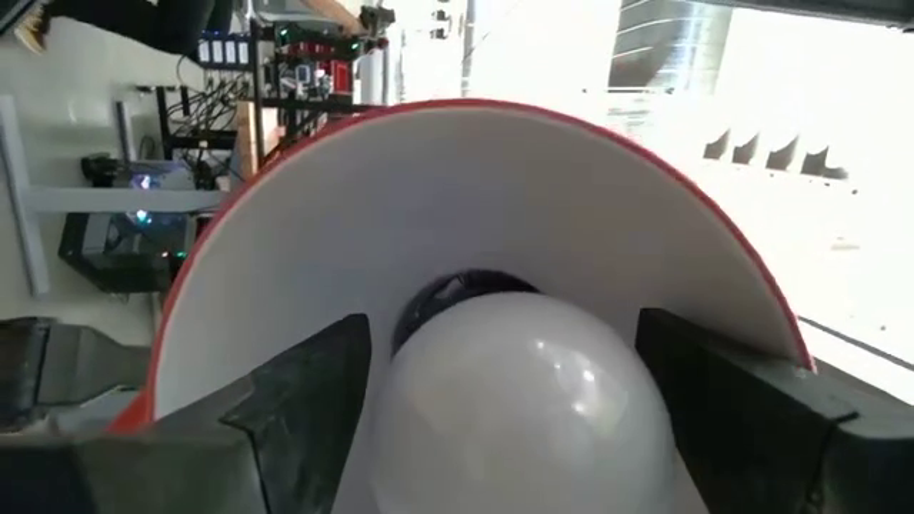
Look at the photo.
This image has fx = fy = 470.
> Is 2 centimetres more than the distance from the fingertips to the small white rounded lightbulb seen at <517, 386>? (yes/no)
No.
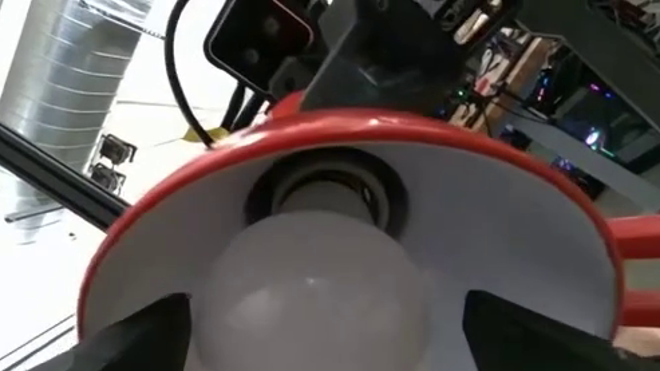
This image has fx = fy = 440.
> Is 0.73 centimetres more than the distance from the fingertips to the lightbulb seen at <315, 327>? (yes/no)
No.
